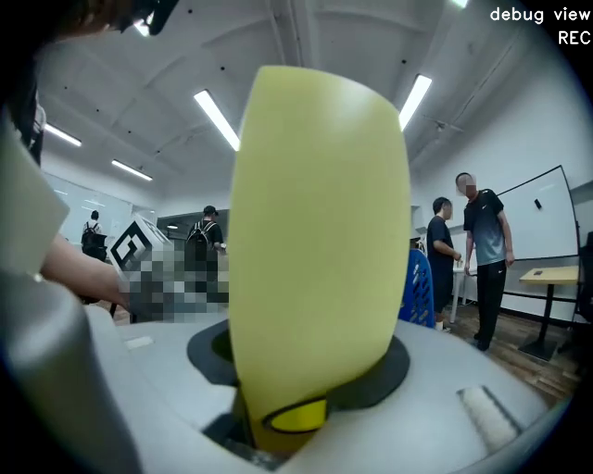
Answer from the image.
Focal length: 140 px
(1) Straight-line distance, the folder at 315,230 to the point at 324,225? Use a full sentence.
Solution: The estimated distance from the point at 324,225 to the folder at 315,230 is 0.4cm.
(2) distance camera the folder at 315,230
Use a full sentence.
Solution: From the lens, the folder at 315,230 is about 5.1cm away.
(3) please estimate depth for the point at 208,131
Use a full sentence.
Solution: As far as I can tell, the point at 208,131 is 235.3cm from the camera.
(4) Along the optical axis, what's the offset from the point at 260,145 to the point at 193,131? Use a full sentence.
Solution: From the camera, the point at 193,131 is more distant than the point at 260,145 by 222.0cm.
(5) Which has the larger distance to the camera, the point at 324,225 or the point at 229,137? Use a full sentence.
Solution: Out of the point at 324,225 and the point at 229,137, the one further from the camera is the point at 229,137.
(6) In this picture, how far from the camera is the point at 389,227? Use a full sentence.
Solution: The distance between the camera and the point at 389,227 comes out to 5.2cm.
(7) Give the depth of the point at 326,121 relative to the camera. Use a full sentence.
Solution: The z-distance from the camera to the point at 326,121 is 5.2cm.
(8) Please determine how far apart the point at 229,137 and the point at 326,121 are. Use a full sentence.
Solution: From the point at 229,137 to the point at 326,121 it is 254.7cm.
